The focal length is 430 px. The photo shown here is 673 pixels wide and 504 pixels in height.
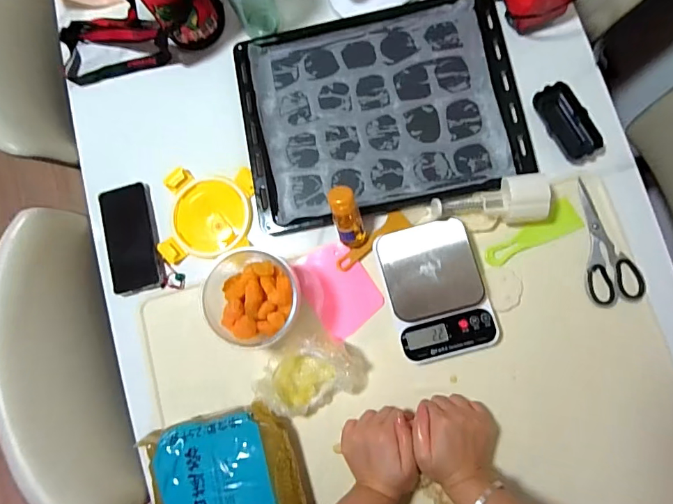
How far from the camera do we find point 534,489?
1.823ft

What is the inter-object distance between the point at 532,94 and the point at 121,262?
0.643 m

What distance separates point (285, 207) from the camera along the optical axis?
2.097ft

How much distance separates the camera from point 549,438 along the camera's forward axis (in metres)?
0.572

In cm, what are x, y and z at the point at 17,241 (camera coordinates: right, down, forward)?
(-44.1, -1.4, 59.9)

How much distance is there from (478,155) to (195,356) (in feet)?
1.652

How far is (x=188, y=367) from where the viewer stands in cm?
63.2

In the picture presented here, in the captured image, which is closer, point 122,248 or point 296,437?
point 296,437

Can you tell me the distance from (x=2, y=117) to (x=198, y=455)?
574 millimetres

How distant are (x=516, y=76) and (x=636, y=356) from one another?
1.360 feet

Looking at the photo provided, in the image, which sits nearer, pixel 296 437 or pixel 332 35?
pixel 296 437

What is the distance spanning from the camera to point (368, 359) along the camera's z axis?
0.600 metres

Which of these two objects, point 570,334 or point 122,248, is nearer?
point 570,334

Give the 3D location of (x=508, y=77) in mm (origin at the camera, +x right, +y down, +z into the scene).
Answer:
(245, -249, 617)

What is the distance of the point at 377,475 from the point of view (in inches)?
20.23

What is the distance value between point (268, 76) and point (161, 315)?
39.3cm

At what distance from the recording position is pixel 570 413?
0.575 m

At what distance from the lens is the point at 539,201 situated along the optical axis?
0.548 meters

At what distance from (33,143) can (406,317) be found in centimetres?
60.7

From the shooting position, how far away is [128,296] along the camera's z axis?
639 mm

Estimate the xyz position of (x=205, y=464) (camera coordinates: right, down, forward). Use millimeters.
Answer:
(-168, 272, 552)
